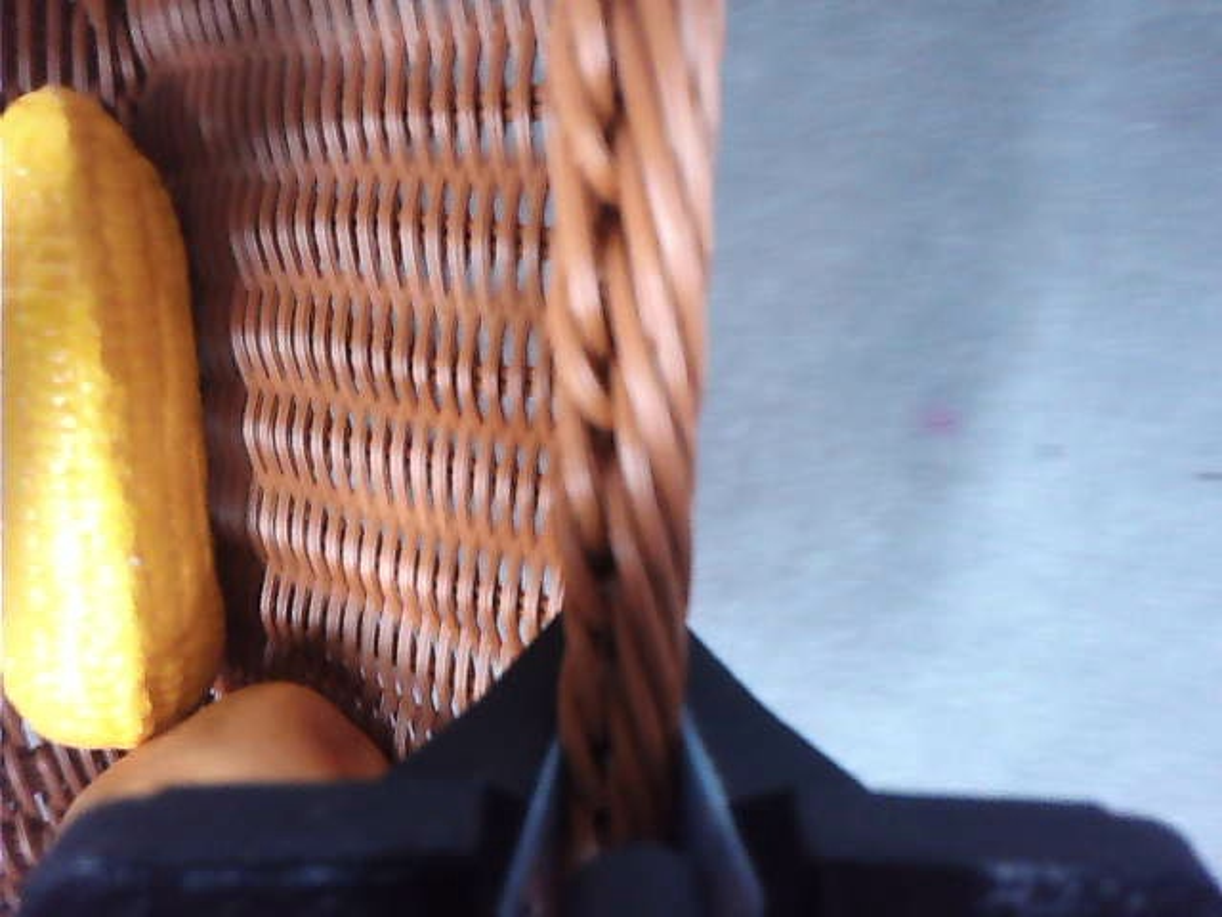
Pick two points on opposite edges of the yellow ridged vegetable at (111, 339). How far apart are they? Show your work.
Real size ≈ 12.8 cm
Endpoints: (110, 117), (113, 745)
Size in the image = √((113 − 110)² + (745 − 117)²) = 628 px
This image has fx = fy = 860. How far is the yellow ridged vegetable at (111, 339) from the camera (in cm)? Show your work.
Depth = focal length × real size ÷ size in the image = 860 × 12.8 ÷ 628 = 17.5 cm
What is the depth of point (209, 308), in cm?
19.1
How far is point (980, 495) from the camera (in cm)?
30.5
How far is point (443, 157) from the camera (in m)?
0.164
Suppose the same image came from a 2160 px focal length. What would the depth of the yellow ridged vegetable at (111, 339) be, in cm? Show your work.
Depth = focal length × real size ÷ size in the image = 2160 × 12.8 ÷ 628 = 44.0 cm
